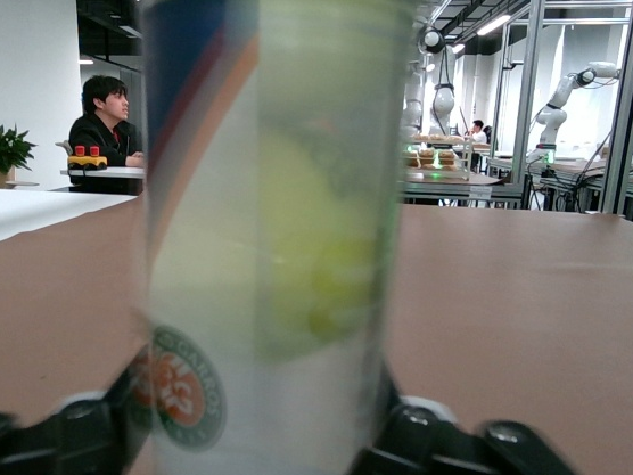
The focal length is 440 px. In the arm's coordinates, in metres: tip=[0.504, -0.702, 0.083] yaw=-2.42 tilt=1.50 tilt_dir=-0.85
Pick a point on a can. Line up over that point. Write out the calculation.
Can: pixel (278, 47)
Spot straight below the gripper: below the image
Gap right in the image ≈ 0.007 m
Gap up in the image ≈ -0.070 m (measured parallel to the ground, though from here the point appears above the landing spot)
Image right, in the arm's axes = (cos(yaw), sin(yaw)) = (cos(-2.42), sin(-2.42)) = (-0.751, -0.661)
Image up, in the arm's axes = (-sin(yaw), cos(yaw)) = (0.661, -0.751)
Move = gap right × image right + gap up × image up = 0.007 × (-0.751, -0.661) + (-0.070) × (0.661, -0.751) = (-0.052, 0.048) m
Goal = tip + move = (0.504, -0.702) + (-0.052, 0.048) = (0.452, -0.654) m
Distance to move = √((-0.052)² + 0.048²) = 0.071 m
Already lined up (within 0.02 m)? 0.071 ≥ 0.02, so no
